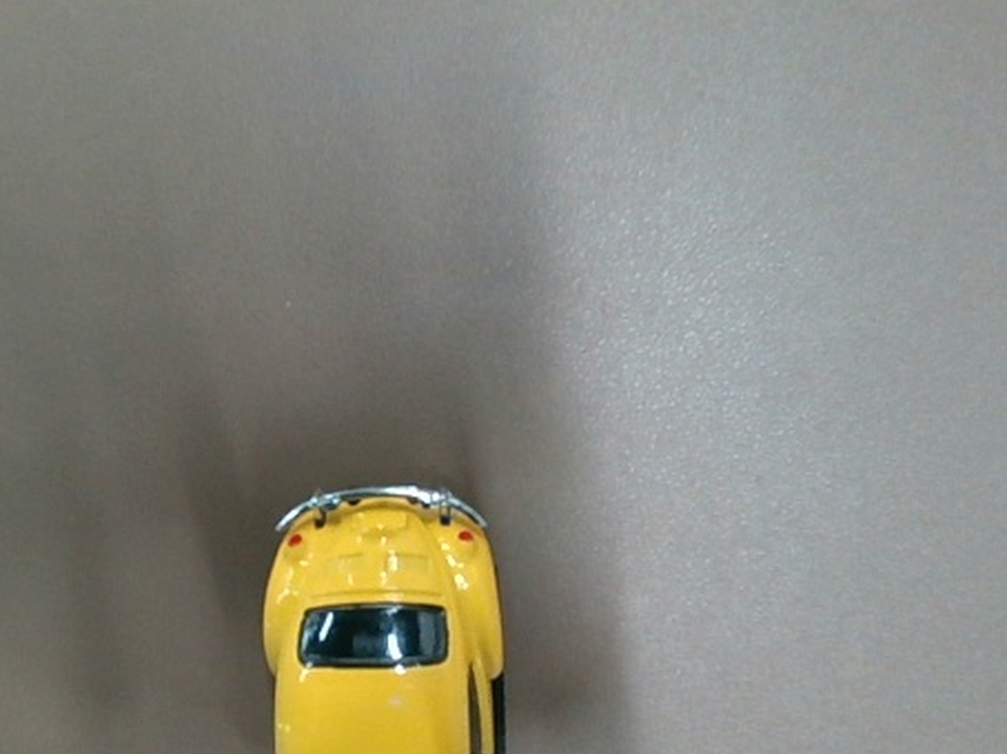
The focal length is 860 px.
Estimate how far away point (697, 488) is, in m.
0.171
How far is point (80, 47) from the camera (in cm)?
16.5
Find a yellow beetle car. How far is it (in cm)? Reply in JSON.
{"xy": [382, 624], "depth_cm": 14.5}
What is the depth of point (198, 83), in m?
0.165
